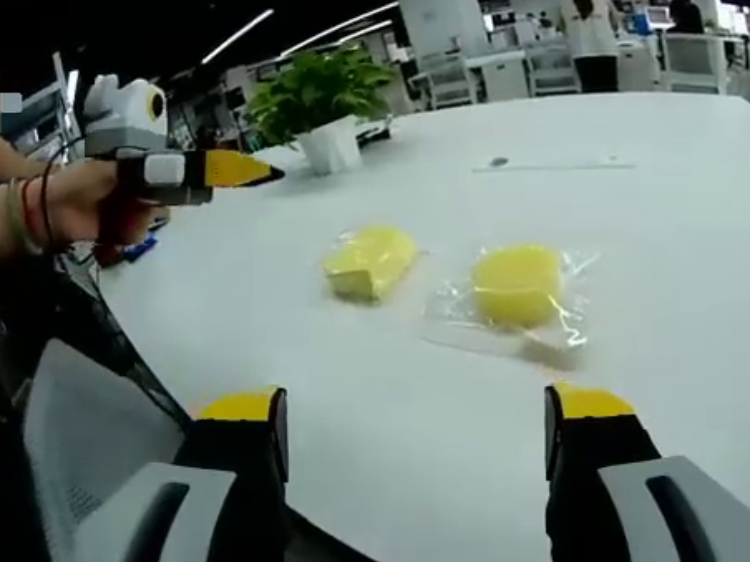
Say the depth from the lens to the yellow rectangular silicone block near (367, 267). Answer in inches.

It's about 14.4 inches away.

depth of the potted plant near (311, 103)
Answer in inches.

Estimated at 28.8 inches.

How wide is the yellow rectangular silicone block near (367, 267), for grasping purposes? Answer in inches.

The yellow rectangular silicone block near (367, 267): about 4.1 inches.

